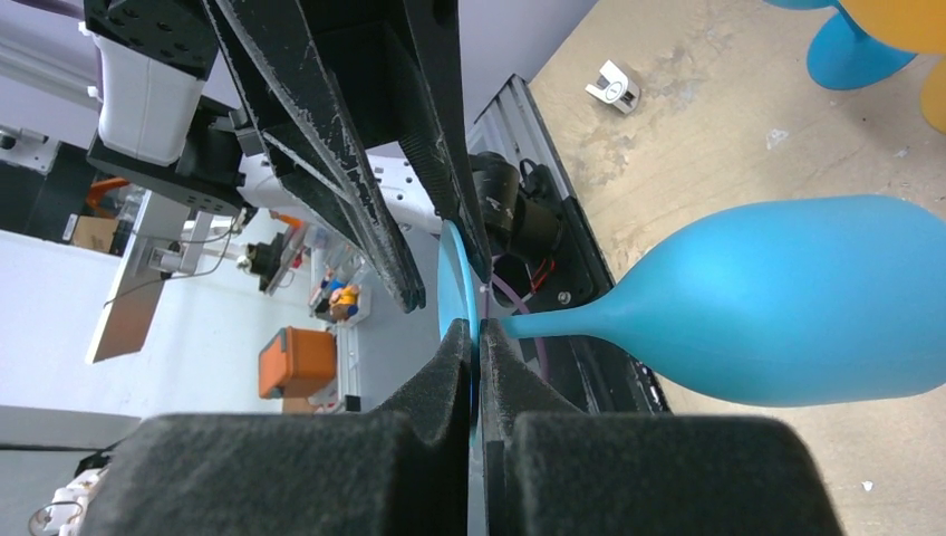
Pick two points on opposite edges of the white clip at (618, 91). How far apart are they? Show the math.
Real size: about 5.2 cm
Opposite edges: (600, 77), (636, 106)
Size in pixels = sqrt((636 - 600)^2 + (106 - 77)^2) = 46 px
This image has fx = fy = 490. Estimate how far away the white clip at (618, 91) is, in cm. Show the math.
Depth = focal length * real size / size in pixels = 490 * 5.2 / 46 = 55.4 cm
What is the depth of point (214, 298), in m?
2.62
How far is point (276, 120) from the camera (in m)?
0.16
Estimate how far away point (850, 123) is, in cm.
34.1
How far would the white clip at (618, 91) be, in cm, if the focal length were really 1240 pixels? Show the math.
Depth = focal length * real size / size in pixels = 1240 * 5.2 / 46 = 140.2 cm
